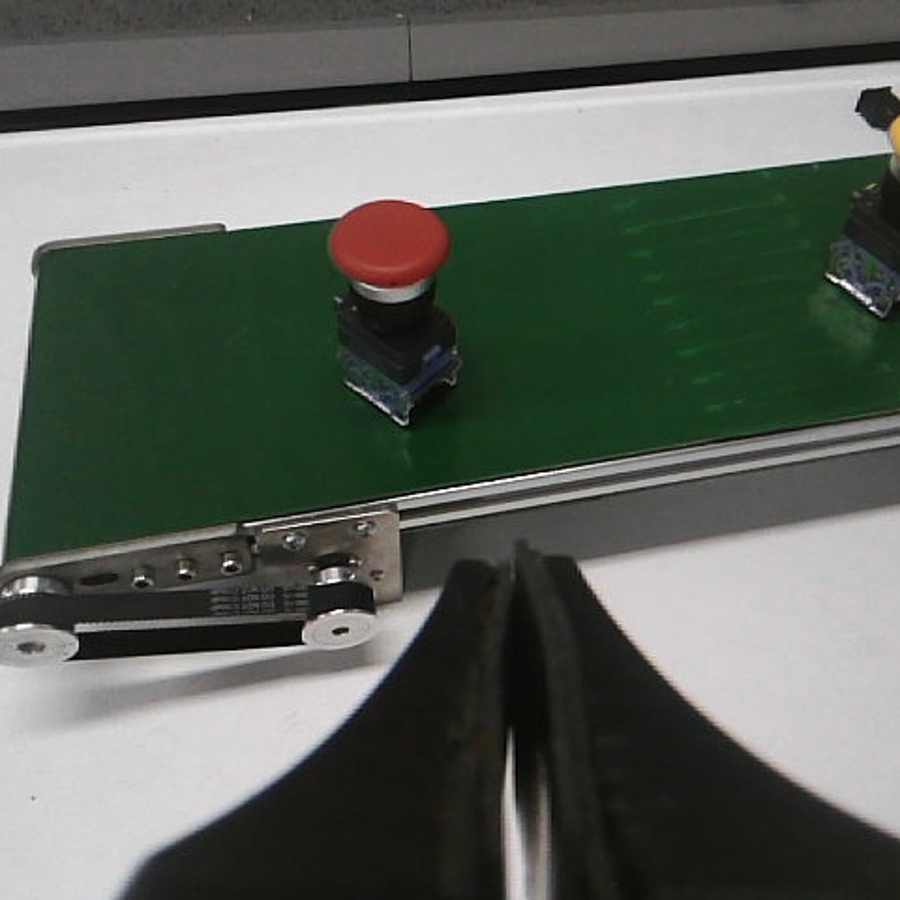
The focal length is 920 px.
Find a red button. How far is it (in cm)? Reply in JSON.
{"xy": [390, 242], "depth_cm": 28.8}
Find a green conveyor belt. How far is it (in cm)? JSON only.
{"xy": [638, 317], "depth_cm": 37.8}
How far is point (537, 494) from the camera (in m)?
0.336
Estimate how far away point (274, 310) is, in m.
0.374
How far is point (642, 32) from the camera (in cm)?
58.4
